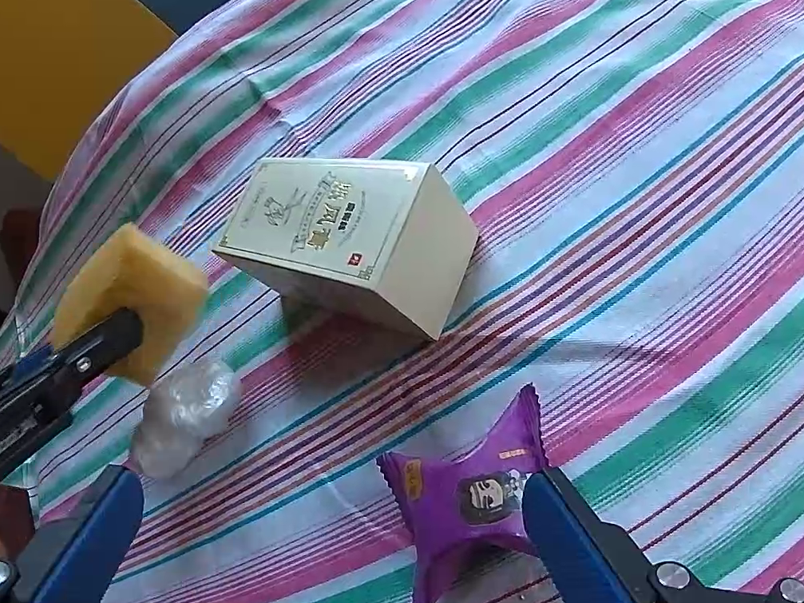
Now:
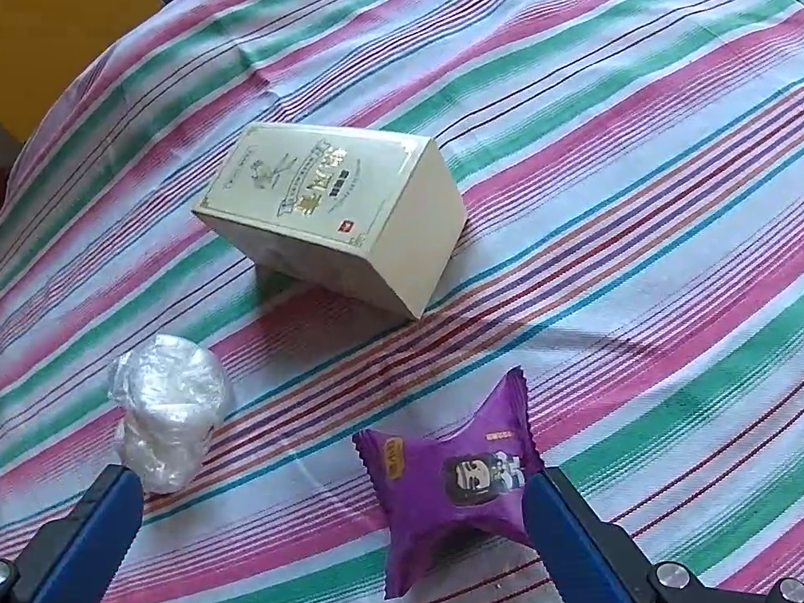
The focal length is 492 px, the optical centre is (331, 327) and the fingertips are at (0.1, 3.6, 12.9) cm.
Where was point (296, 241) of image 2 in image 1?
[310, 276]
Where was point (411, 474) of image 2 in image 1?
[430, 494]
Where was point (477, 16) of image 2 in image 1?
[476, 25]
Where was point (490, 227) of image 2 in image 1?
[501, 242]
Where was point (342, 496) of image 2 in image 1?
[372, 516]
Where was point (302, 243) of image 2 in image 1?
[315, 277]
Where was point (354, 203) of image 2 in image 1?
[361, 236]
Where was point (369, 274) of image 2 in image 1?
[380, 303]
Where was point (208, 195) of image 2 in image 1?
[227, 233]
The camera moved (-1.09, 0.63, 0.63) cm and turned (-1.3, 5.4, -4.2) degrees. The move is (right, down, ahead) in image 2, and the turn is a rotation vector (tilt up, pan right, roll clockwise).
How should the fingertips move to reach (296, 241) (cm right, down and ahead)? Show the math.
In image 1: (310, 276)
Lens distortion: small
With the camera's turn undone = (310, 276) rotated by (1.3, -5.4, 4.2) degrees = (267, 261)
Parallax in x = 267 - 296 = -29 px
Pixels from centre = 267 - 331 = -64 px
Depth = (focal length * move right - pixels from centre * move ahead) / parallax = (492 * (-1.09) - (-64) * 0.63) / (-29) = (-536.28 - (-40.32)) / (-29) = -495.96 / (-29) = 17.1 cm
Right of the camera = (x - centre x) * depth / focal length = (296 - 331) * 17.1 / 492 = -1.2 cm
Down from the camera = (y - centre y) * depth / focal length = (241 - 327) * 17.1 / 492 = -3.0 cm
From the fingertips = (right, down, depth) - fingertips = (-1.2, -3.0, 17.1) - (0.1, 3.6, 12.9) = (-1.3, -6.6, 4.2) cm
Between the fingers? no
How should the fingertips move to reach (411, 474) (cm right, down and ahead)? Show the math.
In image 1: (430, 494)
Lens distortion: small
With the camera's turn undone = (430, 494) rotated by (1.3, -5.4, 4.2) degrees = (370, 485)
Parallax in x = 370 - 411 = -41 px
Pixels from centre = 370 - 331 = 39 px
Depth = (focal length * move right - pixels from centre * move ahead) / parallax = (492 * (-1.09) - 39 * 0.63) / (-41) = (-536.28 - 24.57) / (-41) = -560.85 / (-41) = 13.7 cm
Right of the camera ~ 2.3 cm
Down from the camera ~ 4.3 cm
From the fingertips = (right, down, depth) - fingertips = (2.3, 4.3, 13.7) - (0.1, 3.6, 12.9) = (2.2, 0.7, 0.8) cm
Between the fingers? maybe
